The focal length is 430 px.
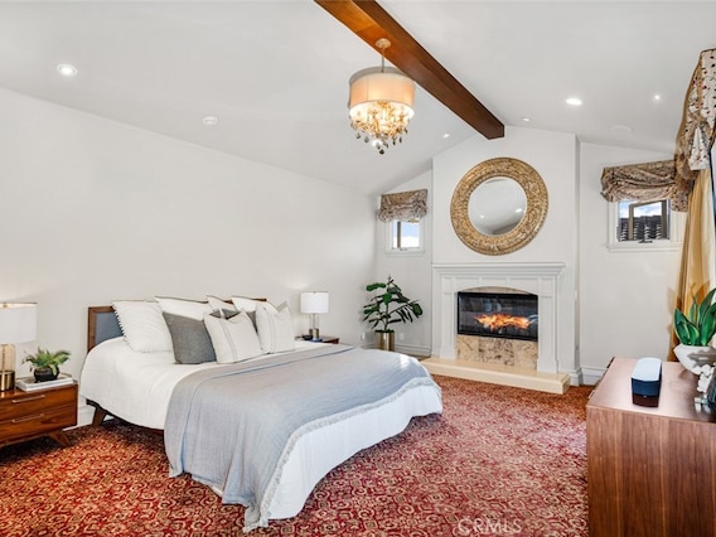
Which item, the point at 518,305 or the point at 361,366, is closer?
the point at 361,366

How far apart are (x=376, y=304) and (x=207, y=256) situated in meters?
2.95

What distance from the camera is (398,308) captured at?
6767 millimetres

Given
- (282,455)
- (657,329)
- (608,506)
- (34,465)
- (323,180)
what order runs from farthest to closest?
(323,180)
(657,329)
(34,465)
(282,455)
(608,506)

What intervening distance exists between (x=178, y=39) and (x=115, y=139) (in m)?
1.41

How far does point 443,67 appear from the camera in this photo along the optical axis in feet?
12.0

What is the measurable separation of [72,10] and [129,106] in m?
1.14

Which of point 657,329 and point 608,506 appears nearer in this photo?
point 608,506

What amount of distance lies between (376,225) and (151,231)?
3809 millimetres

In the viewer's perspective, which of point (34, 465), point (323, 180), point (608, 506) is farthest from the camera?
point (323, 180)

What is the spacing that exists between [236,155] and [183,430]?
128 inches

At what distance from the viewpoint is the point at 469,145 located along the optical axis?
19.1 ft

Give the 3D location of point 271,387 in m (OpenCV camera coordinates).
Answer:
(-0.54, 0.74, 2.63)

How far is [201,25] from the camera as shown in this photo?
110 inches

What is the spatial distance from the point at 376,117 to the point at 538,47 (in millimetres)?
1250

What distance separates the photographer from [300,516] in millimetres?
2306

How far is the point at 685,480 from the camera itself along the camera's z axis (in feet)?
5.66

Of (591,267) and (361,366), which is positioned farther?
(591,267)

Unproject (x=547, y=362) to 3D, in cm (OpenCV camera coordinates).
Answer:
(229, 114, 525)

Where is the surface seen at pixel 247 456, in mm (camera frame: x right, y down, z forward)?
(-600, 1023, 2302)

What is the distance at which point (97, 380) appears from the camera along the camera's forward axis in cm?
338

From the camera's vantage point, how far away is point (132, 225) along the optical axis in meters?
3.97

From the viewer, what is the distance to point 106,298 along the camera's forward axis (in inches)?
148
